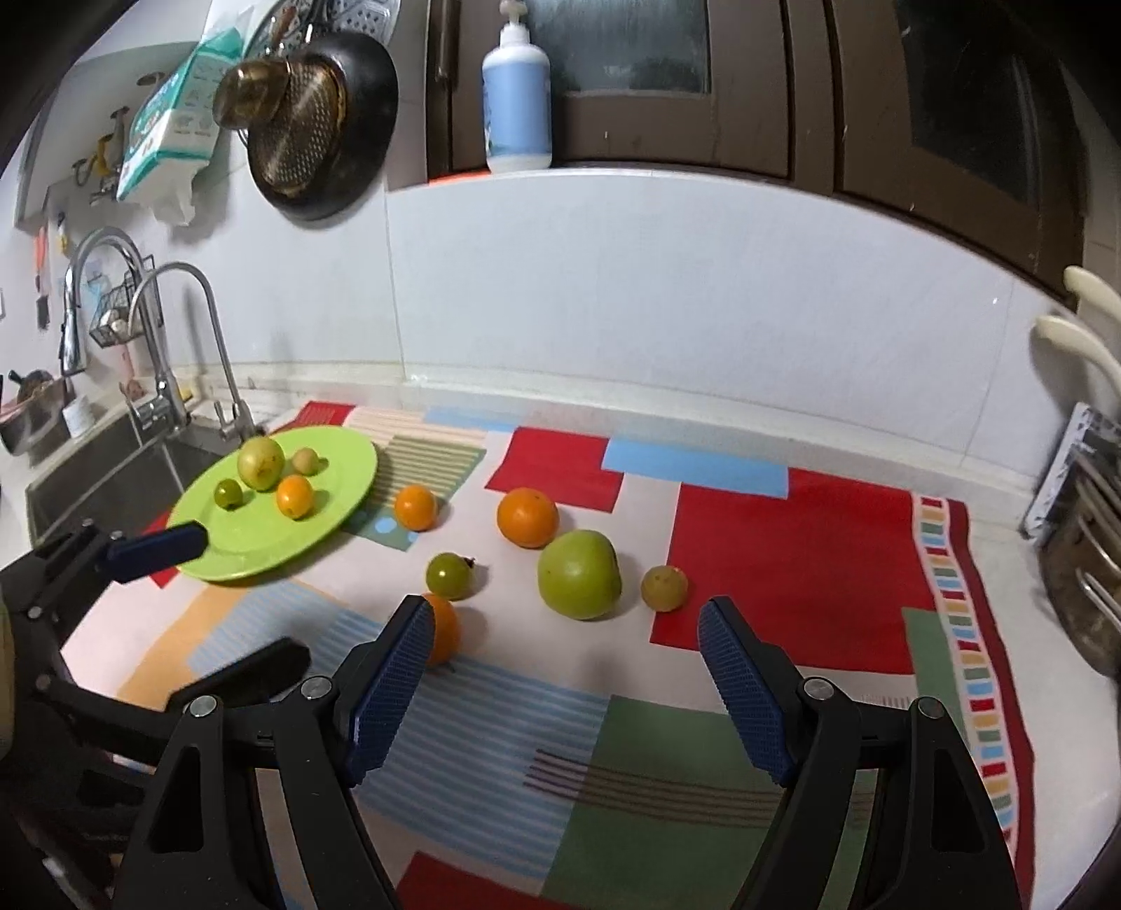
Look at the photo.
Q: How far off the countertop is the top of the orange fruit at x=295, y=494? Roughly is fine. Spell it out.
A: three centimetres
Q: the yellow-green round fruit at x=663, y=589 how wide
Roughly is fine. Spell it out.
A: three centimetres
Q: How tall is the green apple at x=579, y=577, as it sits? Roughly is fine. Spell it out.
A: four centimetres
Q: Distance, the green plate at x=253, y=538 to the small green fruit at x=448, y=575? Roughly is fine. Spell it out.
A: nineteen centimetres
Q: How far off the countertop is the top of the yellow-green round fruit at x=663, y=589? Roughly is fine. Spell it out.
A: two centimetres
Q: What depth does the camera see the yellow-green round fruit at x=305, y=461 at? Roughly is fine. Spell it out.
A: thirty-four centimetres
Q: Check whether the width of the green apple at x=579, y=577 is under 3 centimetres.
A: no
